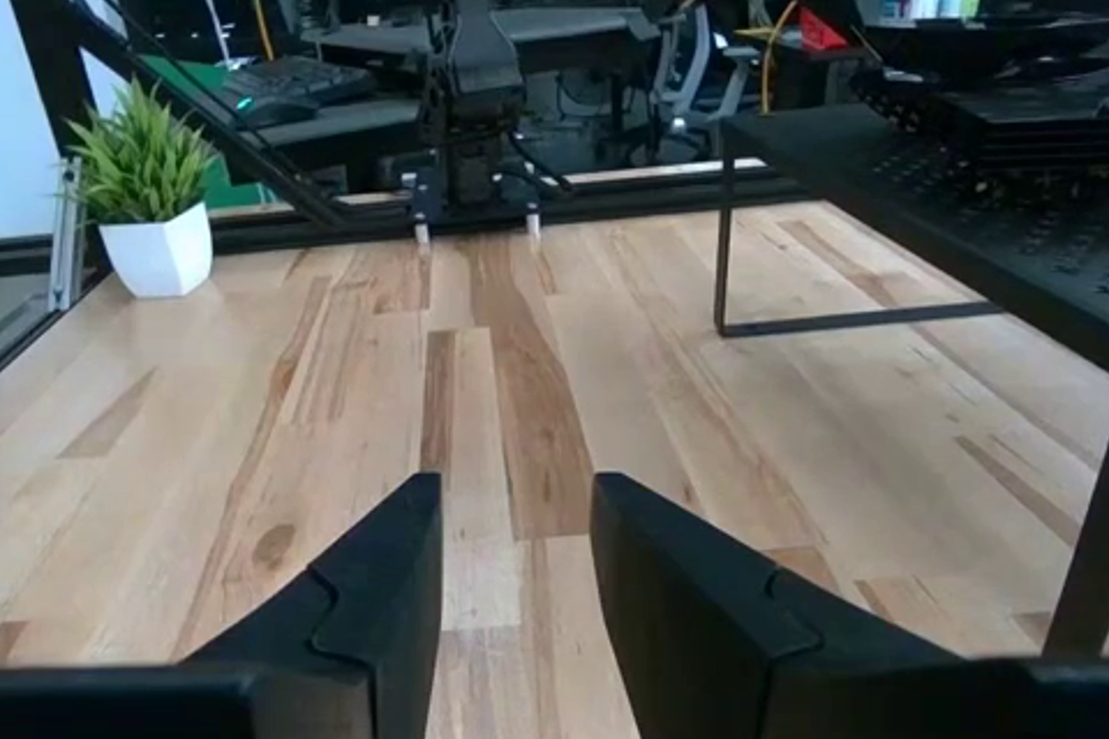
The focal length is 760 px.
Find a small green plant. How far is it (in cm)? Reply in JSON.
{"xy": [146, 155], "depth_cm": 58.2}
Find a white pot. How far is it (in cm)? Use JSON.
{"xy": [160, 255], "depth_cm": 61.9}
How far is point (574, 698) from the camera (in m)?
0.27
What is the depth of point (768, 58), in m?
2.35
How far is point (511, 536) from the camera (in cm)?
34.2
